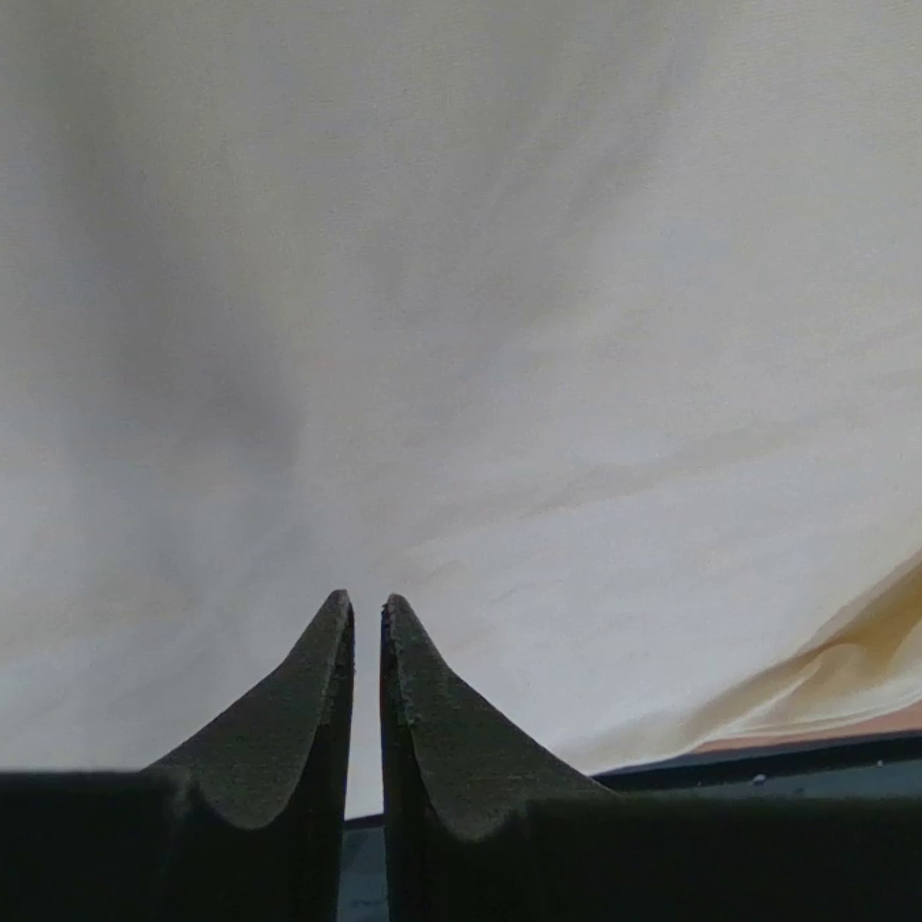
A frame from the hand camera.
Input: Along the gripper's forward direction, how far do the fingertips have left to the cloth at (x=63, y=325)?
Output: Approximately 3.3 cm.
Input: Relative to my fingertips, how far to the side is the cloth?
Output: Left: 5.0 cm.
